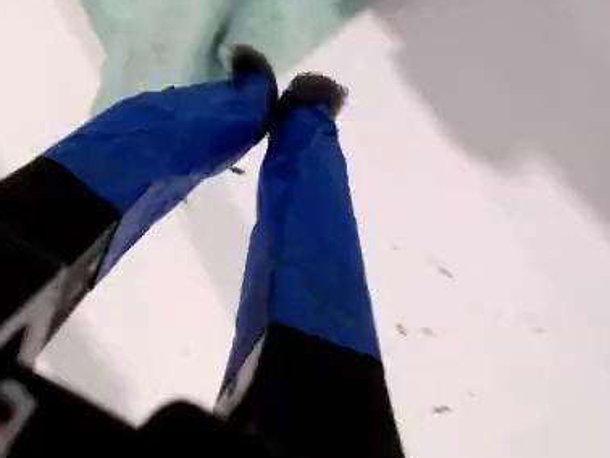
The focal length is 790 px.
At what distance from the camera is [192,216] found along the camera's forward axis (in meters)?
0.332

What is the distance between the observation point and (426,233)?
0.250 m

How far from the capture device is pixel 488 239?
23.5 cm

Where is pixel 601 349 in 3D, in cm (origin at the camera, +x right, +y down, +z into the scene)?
(8.0, 3.2, 22.3)

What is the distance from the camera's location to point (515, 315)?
238 millimetres

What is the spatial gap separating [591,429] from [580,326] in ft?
0.104

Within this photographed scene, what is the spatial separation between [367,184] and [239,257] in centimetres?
8.1

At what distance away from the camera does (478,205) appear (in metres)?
0.233

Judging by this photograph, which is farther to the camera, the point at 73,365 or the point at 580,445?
the point at 73,365

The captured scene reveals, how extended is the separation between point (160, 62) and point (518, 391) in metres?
0.176

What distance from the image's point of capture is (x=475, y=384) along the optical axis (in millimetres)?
258

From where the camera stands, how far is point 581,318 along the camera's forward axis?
0.223 meters

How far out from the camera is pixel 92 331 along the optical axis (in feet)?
1.418

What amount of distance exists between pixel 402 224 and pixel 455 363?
48 mm

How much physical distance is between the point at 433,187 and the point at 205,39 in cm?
9.9

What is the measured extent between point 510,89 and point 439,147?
0.030 m

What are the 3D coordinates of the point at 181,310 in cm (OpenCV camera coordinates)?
(-5.6, 3.7, 36.3)

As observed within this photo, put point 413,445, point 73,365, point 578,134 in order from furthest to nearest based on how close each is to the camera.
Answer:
point 73,365 > point 413,445 > point 578,134

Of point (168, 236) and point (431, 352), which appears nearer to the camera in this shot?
point (431, 352)

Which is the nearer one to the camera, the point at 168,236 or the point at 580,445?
the point at 580,445

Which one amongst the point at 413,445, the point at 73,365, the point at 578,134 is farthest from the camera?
the point at 73,365

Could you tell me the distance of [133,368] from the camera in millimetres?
414

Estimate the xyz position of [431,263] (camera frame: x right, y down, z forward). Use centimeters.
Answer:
(4.0, 1.1, 25.2)
